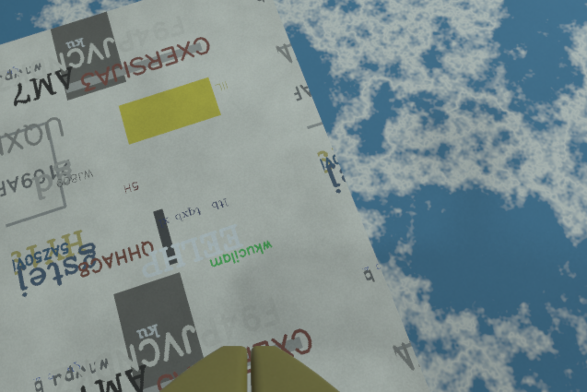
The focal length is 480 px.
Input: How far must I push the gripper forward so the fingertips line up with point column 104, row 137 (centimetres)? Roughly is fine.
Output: 12 centimeters
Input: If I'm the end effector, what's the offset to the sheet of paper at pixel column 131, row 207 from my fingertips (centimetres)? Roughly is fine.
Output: left 5 centimeters, up 2 centimeters and forward 10 centimeters
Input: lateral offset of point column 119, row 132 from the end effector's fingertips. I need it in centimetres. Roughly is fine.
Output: left 6 centimeters
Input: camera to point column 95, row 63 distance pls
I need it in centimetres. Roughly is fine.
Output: 25 centimeters
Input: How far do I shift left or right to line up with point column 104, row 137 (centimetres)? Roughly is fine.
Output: left 7 centimeters
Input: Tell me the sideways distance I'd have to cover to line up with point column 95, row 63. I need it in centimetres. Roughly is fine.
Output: left 8 centimeters
